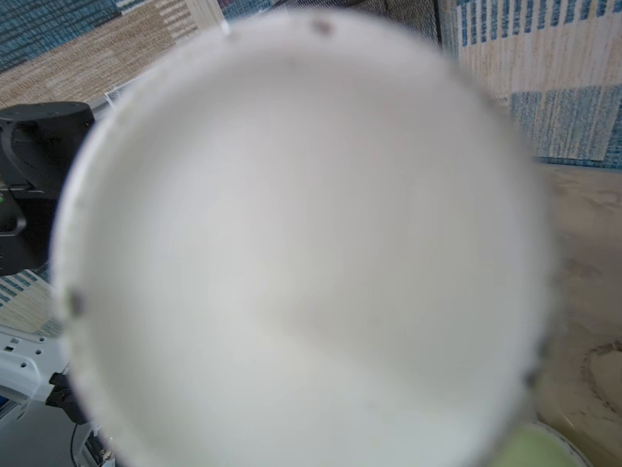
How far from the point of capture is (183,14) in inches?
22.64

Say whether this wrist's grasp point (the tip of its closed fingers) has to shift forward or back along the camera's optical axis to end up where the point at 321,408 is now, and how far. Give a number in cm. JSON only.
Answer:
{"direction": "back", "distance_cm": 3.2}

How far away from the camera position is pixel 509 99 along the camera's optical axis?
0.497 meters

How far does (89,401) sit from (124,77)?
69.4 centimetres

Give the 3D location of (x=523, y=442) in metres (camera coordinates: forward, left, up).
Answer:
(0.182, -0.136, -0.126)

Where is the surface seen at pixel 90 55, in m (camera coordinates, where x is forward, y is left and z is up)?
(0.495, 0.450, 0.340)

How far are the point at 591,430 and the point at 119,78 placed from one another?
0.819 meters

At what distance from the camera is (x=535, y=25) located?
16.47 inches

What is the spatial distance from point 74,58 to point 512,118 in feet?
2.789

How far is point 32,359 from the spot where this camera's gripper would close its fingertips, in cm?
43.4

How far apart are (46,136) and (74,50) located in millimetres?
497

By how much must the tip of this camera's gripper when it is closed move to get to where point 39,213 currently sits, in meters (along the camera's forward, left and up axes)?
(0.111, 0.224, 0.065)

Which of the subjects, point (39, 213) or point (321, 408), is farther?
point (39, 213)

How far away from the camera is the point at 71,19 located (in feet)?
1.523

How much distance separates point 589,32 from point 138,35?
2.562 ft

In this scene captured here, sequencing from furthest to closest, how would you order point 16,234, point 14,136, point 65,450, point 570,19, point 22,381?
point 65,450 > point 570,19 > point 22,381 > point 16,234 > point 14,136

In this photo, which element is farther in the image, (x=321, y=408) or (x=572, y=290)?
(x=572, y=290)

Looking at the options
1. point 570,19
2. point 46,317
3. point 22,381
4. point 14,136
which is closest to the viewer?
point 14,136

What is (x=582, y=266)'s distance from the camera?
34.9 centimetres

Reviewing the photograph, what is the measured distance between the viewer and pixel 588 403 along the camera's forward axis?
0.198 metres

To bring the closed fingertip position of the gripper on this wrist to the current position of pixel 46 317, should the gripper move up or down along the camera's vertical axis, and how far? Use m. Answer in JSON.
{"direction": "down", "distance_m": 0.135}

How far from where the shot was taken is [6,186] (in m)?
0.196

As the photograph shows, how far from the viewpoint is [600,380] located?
0.658ft

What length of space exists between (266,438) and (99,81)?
716 millimetres

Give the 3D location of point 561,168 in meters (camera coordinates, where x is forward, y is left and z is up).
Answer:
(0.467, -0.410, 0.101)

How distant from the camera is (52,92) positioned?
1.552 feet
